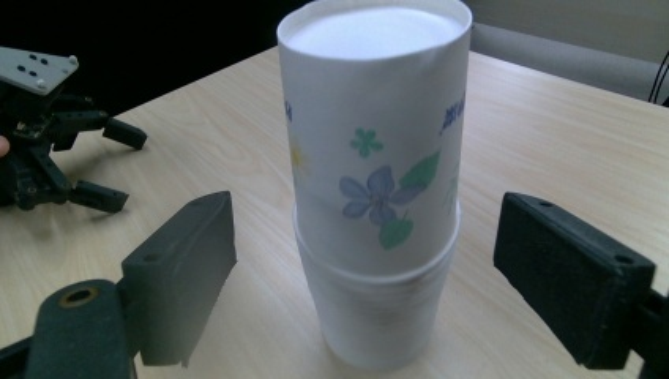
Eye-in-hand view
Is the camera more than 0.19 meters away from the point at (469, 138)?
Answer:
Yes.
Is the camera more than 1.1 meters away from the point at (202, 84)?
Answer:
No.
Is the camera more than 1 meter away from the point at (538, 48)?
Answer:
Yes.
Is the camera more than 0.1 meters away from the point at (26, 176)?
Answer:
Yes.
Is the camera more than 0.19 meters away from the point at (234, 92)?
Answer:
Yes.
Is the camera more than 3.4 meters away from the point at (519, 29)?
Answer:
No.
